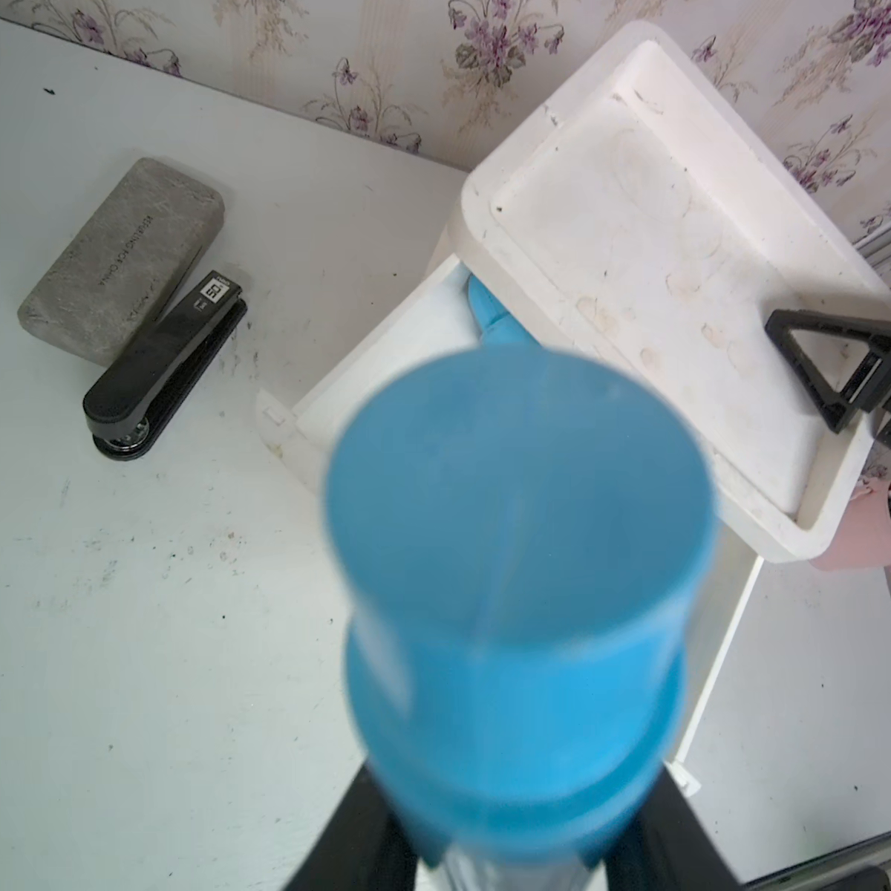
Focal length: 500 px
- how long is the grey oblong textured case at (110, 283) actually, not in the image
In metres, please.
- 0.159 m or so.
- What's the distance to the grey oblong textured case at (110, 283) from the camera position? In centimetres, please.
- I'd say 36.4 cm.
